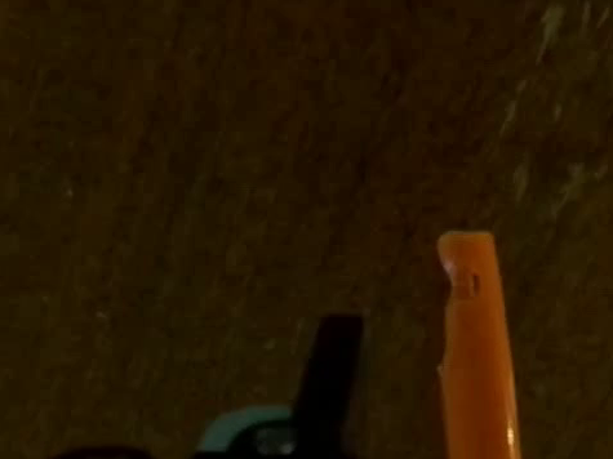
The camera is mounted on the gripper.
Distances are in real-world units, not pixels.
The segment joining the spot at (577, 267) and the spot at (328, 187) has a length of 7 centimetres.
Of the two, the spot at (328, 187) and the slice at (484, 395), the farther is the spot at (328, 187).
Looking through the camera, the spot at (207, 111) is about 25 centimetres away.
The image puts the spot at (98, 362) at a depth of 27 centimetres.
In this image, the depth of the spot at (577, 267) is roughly 25 centimetres.
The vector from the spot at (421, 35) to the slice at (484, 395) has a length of 9 centimetres.
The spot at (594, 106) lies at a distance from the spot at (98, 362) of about 15 centimetres.
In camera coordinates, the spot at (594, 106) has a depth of 24 centimetres.
